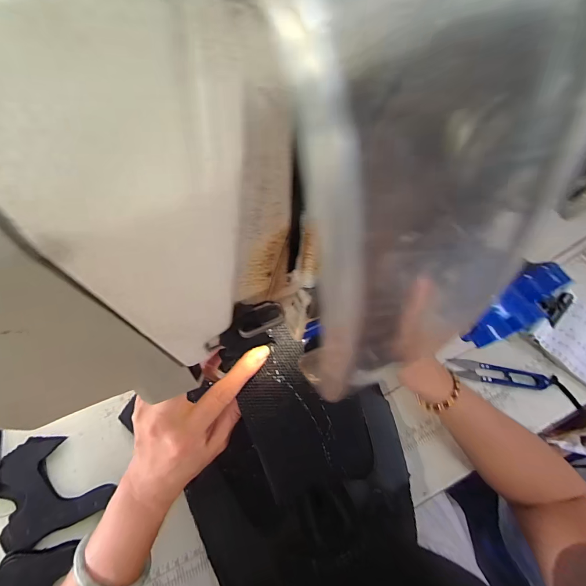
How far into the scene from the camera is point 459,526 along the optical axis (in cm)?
57.3

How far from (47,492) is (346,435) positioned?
346 millimetres

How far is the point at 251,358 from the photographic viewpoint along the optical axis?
249mm

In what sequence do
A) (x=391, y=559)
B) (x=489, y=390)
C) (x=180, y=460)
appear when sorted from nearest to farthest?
(x=180, y=460) < (x=391, y=559) < (x=489, y=390)

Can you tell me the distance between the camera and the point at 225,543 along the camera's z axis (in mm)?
303

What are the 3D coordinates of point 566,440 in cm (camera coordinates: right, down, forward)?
(34.7, 18.8, 43.1)

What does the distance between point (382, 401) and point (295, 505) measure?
13.0 cm

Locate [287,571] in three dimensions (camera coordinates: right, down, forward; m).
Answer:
(-0.006, 0.244, 0.292)

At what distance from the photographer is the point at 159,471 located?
239 millimetres

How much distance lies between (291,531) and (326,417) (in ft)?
0.435

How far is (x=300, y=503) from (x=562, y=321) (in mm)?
432

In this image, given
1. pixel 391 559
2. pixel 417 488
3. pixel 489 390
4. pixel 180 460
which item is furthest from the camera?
pixel 489 390

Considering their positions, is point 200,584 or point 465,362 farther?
point 465,362

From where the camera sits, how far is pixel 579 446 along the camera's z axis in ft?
1.403

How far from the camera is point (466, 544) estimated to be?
552mm

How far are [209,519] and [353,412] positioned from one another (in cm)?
17.0

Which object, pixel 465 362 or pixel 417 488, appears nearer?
pixel 417 488

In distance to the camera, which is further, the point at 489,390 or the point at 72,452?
the point at 489,390

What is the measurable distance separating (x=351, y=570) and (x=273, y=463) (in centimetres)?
11.5

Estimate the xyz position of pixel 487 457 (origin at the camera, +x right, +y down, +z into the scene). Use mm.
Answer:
(196, 167, 341)

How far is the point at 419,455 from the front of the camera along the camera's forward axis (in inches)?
15.65

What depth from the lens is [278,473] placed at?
0.313m

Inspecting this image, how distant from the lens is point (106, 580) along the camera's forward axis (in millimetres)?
251
